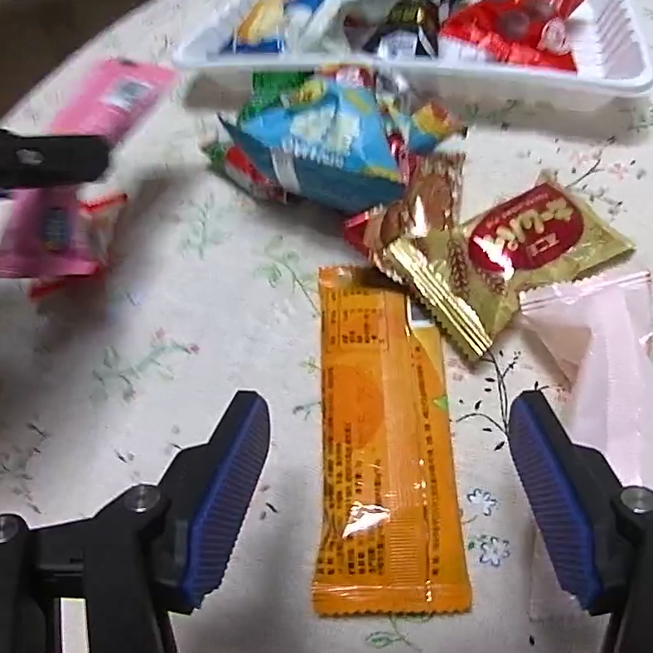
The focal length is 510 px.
After a left-right flip of the picture, where would the orange packet near <390, 543> sit relative to the long pale pink packet near <592, 326>: left or right?
right
If you convert top-origin pixel y to y-up coordinates using y' = height - y, which has the larger y', the orange packet near <390, 543> or the long pale pink packet near <592, 326>?
the long pale pink packet
Printing this photo line by line beginning at the top, would the red-and-gold packet near <468, 273> start printing later than the orange packet near <390, 543>?
no
Where should a highlight box go to cover the white tray near <611, 56>, left or right?
right
